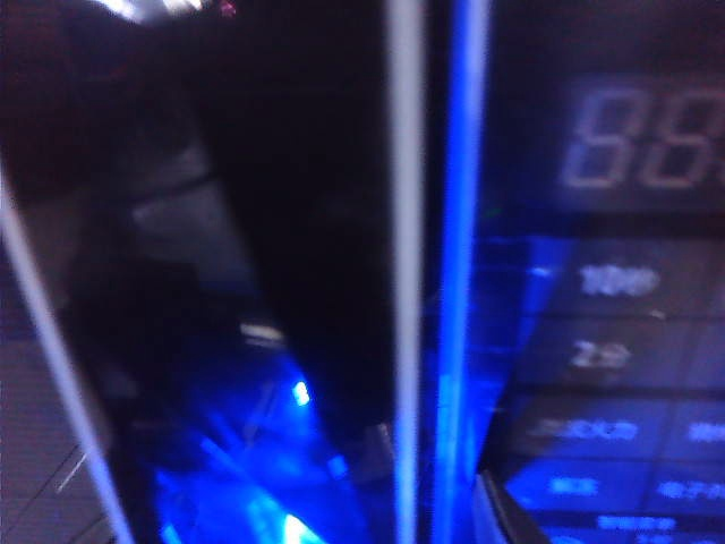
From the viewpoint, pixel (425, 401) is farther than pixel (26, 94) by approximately 22 millimetres.
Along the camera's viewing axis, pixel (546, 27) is 72 millimetres out.
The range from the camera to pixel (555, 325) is 89 millimetres.
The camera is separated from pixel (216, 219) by 84 millimetres.
